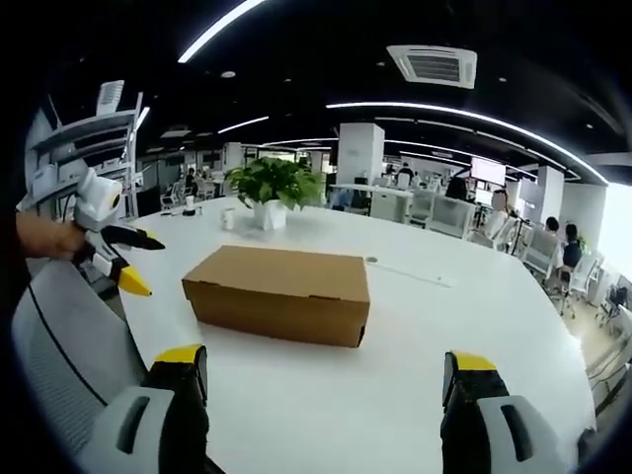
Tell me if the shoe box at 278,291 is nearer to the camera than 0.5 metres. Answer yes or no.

Yes

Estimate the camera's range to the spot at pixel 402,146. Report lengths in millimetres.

Roughly 5499 millimetres

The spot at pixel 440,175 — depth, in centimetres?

Roughly 512.0 centimetres

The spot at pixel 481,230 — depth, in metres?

Roughly 1.968 metres

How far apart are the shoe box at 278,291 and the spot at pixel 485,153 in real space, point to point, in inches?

Roughly 280.1 inches

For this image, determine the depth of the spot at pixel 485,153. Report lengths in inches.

Roughly 172.7 inches

